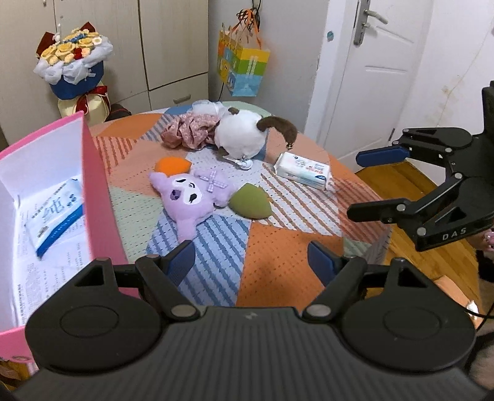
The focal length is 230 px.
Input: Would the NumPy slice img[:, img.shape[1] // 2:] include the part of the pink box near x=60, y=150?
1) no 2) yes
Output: 1) no
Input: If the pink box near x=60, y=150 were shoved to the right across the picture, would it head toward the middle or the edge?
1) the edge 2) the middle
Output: 2) the middle
